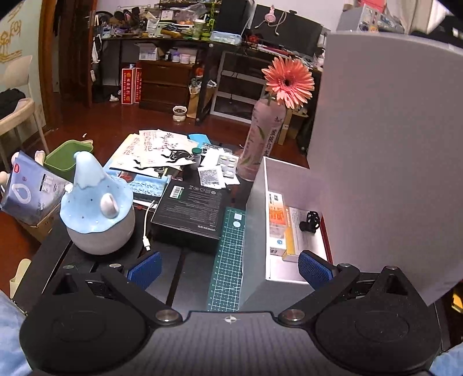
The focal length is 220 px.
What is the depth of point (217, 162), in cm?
47.3
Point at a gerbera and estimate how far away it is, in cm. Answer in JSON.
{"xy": [290, 80], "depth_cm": 32.1}
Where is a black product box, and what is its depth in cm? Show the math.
Pixel: (187, 218)
Edge pixels: (156, 209), (222, 222)
Size in the image = sqrt((222 - 156)**2 + (222 - 209)**2) = 67 px
Real size ~ 9.9 cm
Depth = focal length * real size / size in the image = 220 * 9.9 / 67 = 32.5 cm
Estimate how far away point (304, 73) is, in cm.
31.0
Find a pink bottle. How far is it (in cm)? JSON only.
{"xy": [267, 115], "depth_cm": 36.6}
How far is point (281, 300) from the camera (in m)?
0.216
